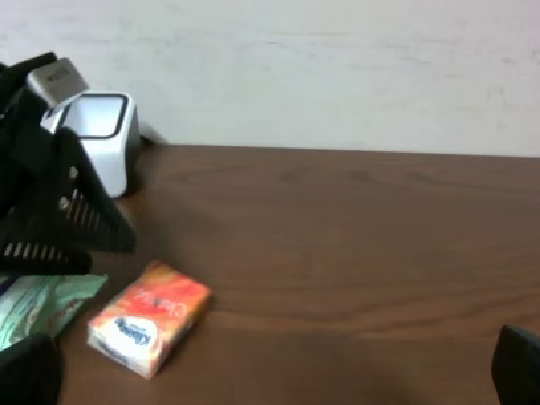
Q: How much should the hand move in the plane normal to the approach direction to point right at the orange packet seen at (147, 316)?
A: left by 8.4 cm; down by 11.4 cm
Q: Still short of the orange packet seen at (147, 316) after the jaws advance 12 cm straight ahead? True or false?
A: true
